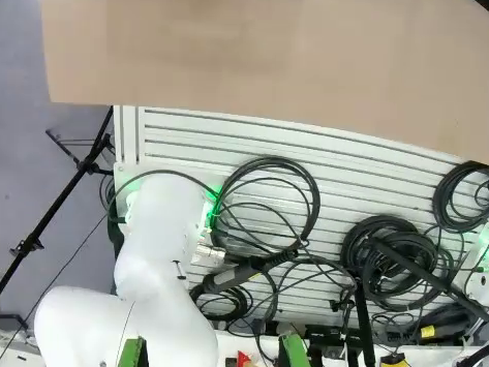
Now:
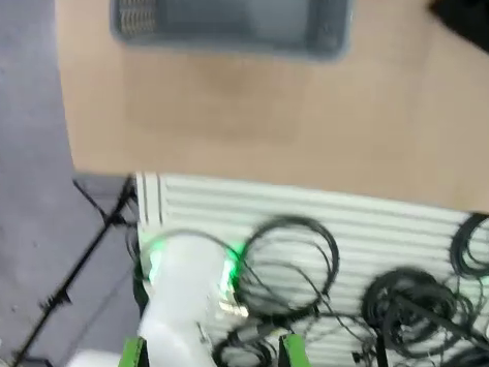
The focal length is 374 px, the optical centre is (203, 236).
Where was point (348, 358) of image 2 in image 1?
[326, 306]
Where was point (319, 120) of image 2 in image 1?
[307, 53]
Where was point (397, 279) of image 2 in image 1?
[378, 226]
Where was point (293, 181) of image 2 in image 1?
[277, 114]
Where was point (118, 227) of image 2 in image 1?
[92, 175]
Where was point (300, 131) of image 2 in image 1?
[287, 63]
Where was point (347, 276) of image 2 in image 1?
[327, 221]
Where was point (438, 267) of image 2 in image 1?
[421, 217]
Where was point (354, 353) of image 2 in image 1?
[331, 301]
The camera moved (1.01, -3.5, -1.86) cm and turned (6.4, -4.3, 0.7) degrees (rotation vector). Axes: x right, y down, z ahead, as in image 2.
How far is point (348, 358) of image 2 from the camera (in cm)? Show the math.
Match in image 1: (326, 306)
Lens distortion: too large to triangulate
Depth ≈ 87.6 cm
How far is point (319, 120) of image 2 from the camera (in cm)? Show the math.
Match in image 1: (307, 53)
Lens distortion: too large to triangulate
Depth ≈ 45.0 cm
